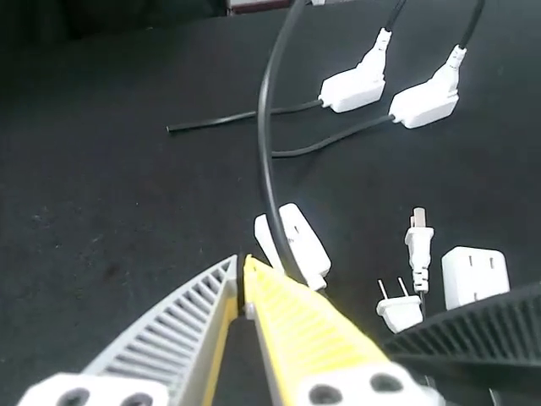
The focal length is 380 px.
How far away from the viewer does the cordless two-prong plug seen at (x=397, y=306) sit?
(A) 111 millimeters
(B) 218 millimeters
B

What is the distance between the camera and pixel (x=280, y=282)?
(A) 160 millimeters
(B) 109 millimeters
B

Check if pixel (x=493, y=341) is closer to camera than the white block socket seen at (x=473, y=275).
(A) No
(B) Yes
B

how far away is pixel (x=51, y=254) from the camera in this shot
(A) 110 millimeters
(B) 244 millimeters
(C) 164 millimeters
(D) 74 millimeters
B

The stub-tailed plug seen at (x=417, y=247) or pixel (x=150, y=342): which one is farther away from the camera?
(A) pixel (x=150, y=342)
(B) the stub-tailed plug seen at (x=417, y=247)
B

From the white block socket seen at (x=473, y=275), how far is the cordless two-prong plug seen at (x=397, y=306)?
(A) 27 millimeters
(B) 48 millimeters
B

For this photo, is pixel (x=462, y=363) or pixel (x=19, y=325) closer to the camera?
(A) pixel (x=19, y=325)
(B) pixel (x=462, y=363)
B

Need depth of pixel (x=120, y=16) from the camera.
(A) 620 millimeters
(B) 982 millimeters
(C) 392 millimeters
C

